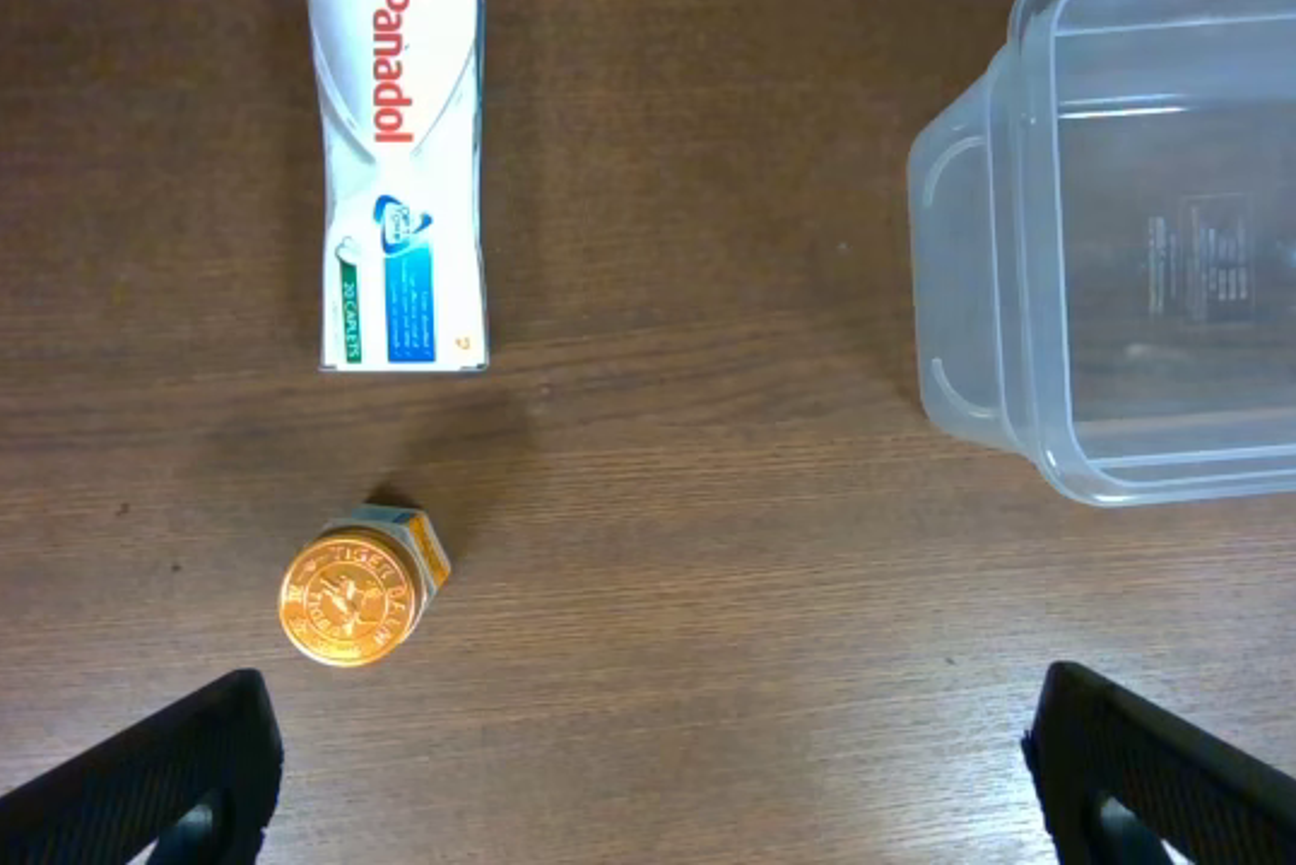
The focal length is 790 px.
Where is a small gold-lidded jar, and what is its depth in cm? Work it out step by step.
Position in the image: (367, 574)
Endpoints: (317, 539), (414, 629)
Span in the image = sqrt((414 - 317)**2 + (629 - 539)**2) = 132 px
Actual span ~ 3.8 cm
Depth = focal length * actual span / span in the image = 790 * 3.8 / 132 = 22.7 cm
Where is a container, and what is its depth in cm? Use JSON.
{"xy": [1171, 177], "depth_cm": 28.8}
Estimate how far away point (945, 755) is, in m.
0.30
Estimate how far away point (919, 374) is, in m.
0.29
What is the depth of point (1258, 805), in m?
0.06
